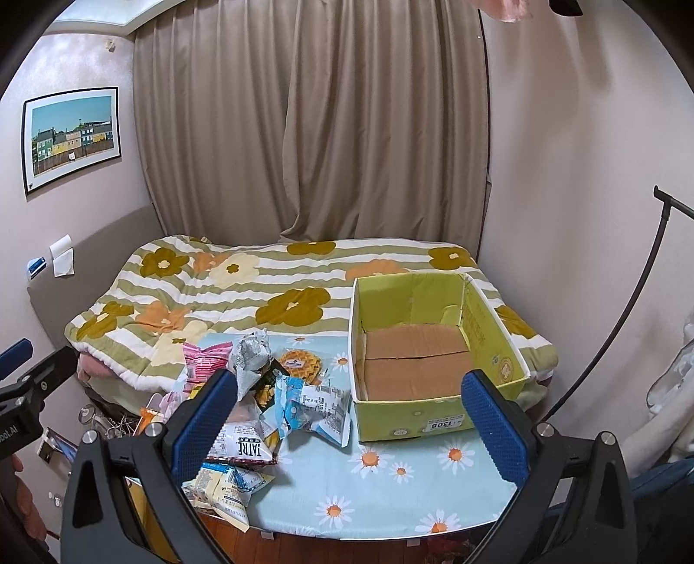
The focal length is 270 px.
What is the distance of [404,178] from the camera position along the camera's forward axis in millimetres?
1389

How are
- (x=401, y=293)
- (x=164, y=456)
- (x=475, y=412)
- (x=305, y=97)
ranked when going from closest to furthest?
(x=164, y=456), (x=475, y=412), (x=401, y=293), (x=305, y=97)

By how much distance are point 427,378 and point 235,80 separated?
67.71 inches

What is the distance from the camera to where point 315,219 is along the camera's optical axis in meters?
1.552

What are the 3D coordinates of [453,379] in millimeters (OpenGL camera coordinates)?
(200, -159, -462)

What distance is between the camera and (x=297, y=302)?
3.387 ft

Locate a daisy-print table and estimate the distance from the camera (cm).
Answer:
[391, 499], 29.1 cm

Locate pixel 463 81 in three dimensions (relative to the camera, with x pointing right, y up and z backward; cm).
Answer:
(64.3, 119.4, -101.2)

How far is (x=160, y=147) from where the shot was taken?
4.015 ft

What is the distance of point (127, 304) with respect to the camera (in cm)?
88.7

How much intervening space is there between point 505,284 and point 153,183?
227.3 cm

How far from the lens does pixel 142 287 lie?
1025 millimetres

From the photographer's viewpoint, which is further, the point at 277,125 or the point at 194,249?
the point at 194,249

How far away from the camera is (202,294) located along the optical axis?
3.671 feet

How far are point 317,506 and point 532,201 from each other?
125.7 centimetres

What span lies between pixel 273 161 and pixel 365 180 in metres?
0.563

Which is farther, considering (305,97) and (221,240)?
(221,240)

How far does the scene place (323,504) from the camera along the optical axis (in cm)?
28.9

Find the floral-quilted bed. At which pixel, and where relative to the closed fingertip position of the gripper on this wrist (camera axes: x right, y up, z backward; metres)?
(243, 291), offset (-0.471, 0.058, -0.997)
